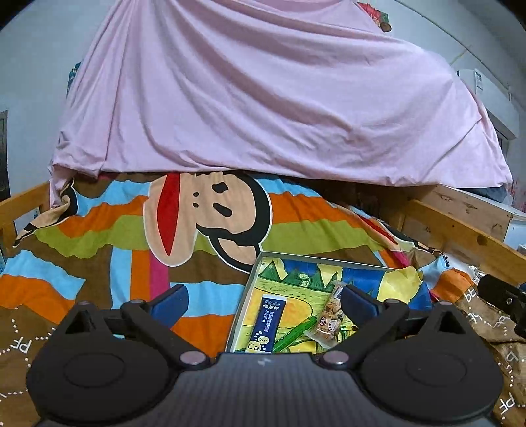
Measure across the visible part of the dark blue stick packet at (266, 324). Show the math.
Actual size ≈ 3.7 cm
Opposite edges: (255, 321), (277, 327)
Size in pixels = sqrt((277 - 255)^2 + (327 - 321)^2) = 23 px
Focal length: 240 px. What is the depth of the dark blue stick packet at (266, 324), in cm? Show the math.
Distance from the camera = focal length * actual size / size in pixels = 240 * 3.7 / 23 = 38.6 cm
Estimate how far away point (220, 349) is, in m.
0.345
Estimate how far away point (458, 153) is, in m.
0.553
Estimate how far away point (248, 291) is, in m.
0.432
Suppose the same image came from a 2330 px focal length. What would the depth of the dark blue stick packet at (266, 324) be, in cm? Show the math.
Distance from the camera = focal length * actual size / size in pixels = 2330 * 3.7 / 23 = 374.8 cm
